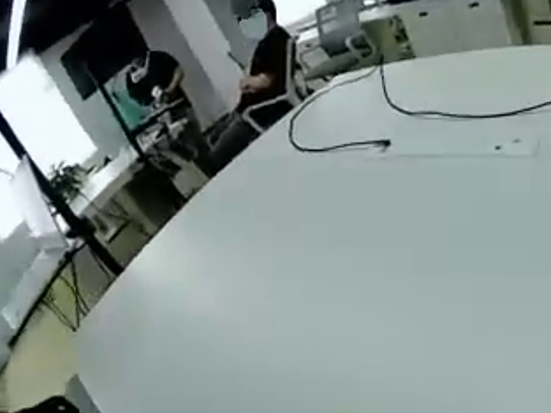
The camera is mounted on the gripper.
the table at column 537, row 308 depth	0.251 meters
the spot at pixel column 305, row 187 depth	0.648 meters
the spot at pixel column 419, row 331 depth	0.300 meters
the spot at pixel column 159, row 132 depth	2.277 meters
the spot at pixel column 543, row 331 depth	0.232 meters
